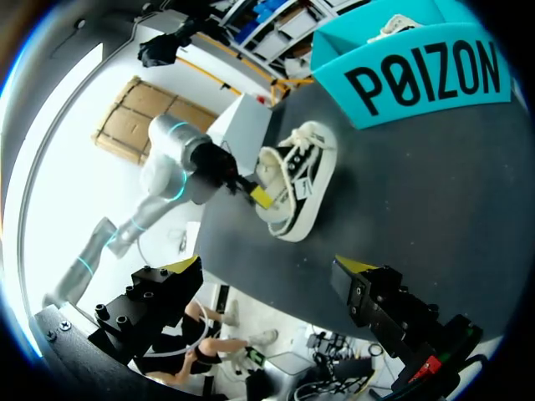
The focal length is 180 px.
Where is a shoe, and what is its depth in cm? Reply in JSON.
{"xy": [294, 170], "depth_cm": 29.0}
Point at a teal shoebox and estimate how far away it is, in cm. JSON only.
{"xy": [374, 71], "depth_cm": 17.1}
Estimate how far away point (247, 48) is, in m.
1.715
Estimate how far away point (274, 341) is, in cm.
103.7
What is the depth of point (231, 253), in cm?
50.2
